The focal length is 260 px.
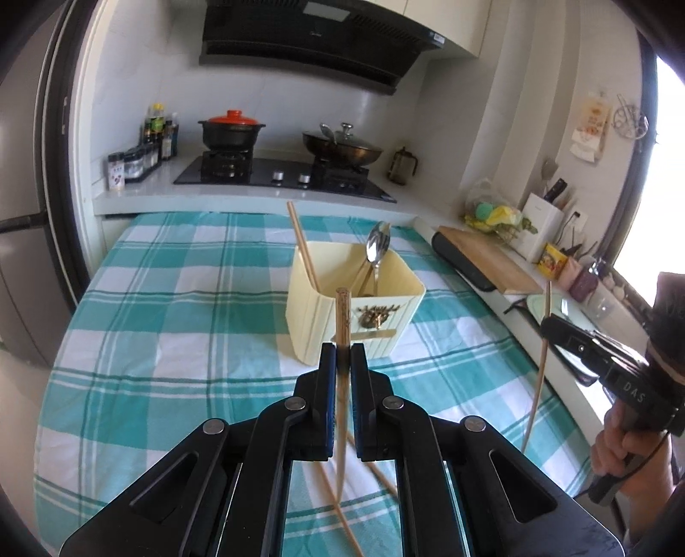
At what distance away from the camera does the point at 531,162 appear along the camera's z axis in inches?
30.01

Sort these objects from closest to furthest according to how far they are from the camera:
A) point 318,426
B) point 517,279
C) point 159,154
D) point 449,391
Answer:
point 318,426 → point 449,391 → point 517,279 → point 159,154

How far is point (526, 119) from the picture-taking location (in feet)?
2.378

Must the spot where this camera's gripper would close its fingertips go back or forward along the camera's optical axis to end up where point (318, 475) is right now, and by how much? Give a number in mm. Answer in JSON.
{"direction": "forward", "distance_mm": 99}

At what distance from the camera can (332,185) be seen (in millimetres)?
898

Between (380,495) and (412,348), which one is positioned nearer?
(380,495)

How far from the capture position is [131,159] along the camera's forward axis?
550mm

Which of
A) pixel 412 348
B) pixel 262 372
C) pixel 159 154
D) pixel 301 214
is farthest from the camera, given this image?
pixel 159 154

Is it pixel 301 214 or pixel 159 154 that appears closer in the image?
pixel 301 214

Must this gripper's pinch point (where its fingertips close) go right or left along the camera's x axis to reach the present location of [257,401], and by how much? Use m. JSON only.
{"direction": "left", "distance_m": 0.101}

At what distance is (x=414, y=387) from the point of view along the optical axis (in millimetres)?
359

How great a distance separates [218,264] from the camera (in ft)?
1.576

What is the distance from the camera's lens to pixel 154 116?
2.322 ft

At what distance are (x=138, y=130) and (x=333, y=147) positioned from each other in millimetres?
790

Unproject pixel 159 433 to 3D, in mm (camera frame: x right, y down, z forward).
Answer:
(-204, 169, 209)

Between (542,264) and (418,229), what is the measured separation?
54.6 centimetres

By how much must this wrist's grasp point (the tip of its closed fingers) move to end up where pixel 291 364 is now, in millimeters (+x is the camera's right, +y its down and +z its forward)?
(-67, 76, 215)

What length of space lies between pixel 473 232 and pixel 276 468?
1006mm

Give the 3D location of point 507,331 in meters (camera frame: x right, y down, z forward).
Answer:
(0.387, 0.112, 0.518)

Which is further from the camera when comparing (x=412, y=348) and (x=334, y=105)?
(x=334, y=105)

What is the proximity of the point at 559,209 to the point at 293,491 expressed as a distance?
116.8 cm

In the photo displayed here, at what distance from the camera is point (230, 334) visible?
35.8 cm

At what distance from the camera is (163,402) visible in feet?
0.793

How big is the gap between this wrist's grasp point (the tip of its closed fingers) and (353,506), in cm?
21.3

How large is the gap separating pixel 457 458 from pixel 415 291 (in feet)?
1.020

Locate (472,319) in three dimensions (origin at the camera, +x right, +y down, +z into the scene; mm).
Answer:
(289, 79, 528)

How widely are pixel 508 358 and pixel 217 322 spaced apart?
54.9 centimetres
